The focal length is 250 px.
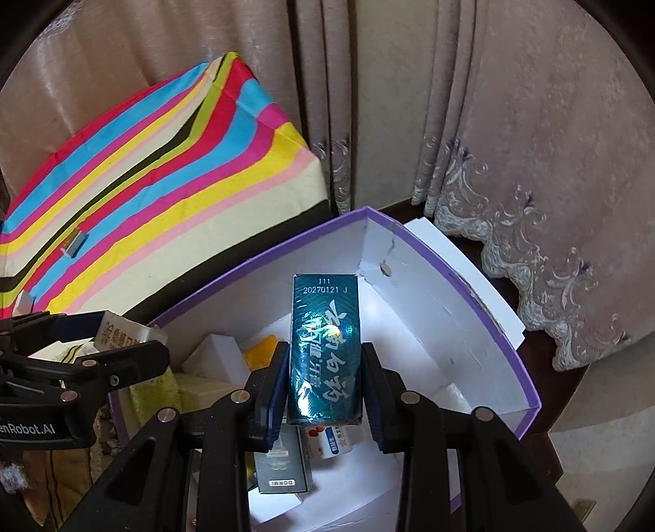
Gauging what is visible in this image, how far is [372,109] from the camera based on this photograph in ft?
1.907

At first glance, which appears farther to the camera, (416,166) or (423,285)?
(416,166)

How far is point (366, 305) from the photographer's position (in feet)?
0.987

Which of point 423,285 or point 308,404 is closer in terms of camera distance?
point 308,404

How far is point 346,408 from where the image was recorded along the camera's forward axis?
90 millimetres

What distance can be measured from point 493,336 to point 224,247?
0.252 metres

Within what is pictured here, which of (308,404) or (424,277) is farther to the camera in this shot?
(424,277)

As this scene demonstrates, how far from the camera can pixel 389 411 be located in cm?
7.1

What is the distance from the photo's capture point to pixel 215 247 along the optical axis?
0.753ft

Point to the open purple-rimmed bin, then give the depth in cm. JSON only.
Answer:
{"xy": [494, 329], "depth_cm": 16.4}

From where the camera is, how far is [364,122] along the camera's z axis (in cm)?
61.1

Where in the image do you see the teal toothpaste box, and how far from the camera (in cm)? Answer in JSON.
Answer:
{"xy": [326, 348], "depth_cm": 10.1}

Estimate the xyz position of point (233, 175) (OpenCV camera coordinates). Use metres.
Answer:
(-0.118, -0.140, 0.294)

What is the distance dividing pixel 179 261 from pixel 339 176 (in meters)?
0.609

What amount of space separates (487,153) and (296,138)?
2.140ft

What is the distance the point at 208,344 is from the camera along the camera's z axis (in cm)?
22.8

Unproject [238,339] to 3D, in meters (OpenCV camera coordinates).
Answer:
(-0.097, 0.066, 0.272)

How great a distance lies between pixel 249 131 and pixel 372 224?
0.230m

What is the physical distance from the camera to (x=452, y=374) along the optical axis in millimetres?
235
